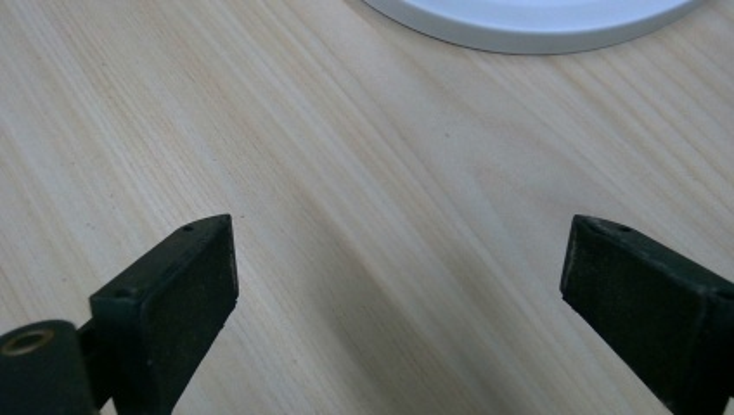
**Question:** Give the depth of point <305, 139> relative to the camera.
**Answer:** 14.4 centimetres

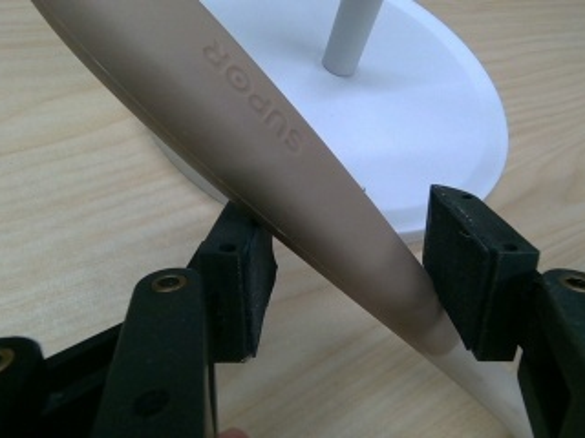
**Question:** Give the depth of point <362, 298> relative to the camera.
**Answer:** 9.2 centimetres

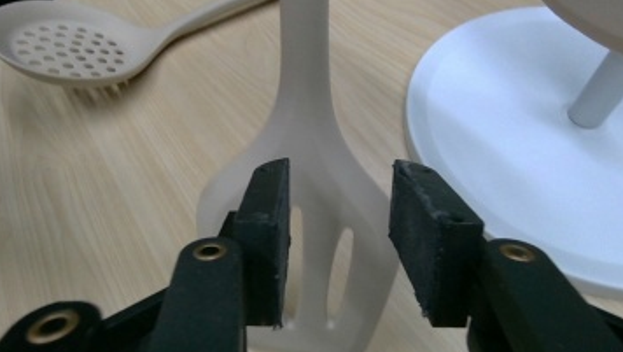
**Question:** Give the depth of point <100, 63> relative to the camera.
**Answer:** 27.9 centimetres

